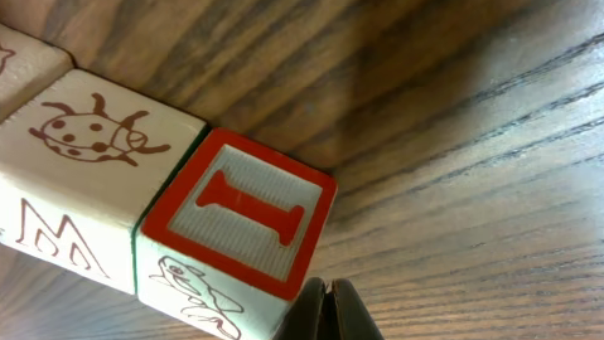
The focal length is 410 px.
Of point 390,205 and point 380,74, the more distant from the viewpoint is point 390,205.
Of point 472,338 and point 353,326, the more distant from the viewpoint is point 472,338.
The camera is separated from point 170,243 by 7 centimetres.
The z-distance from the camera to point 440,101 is 7 centimetres.
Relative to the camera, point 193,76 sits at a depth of 8 centimetres.
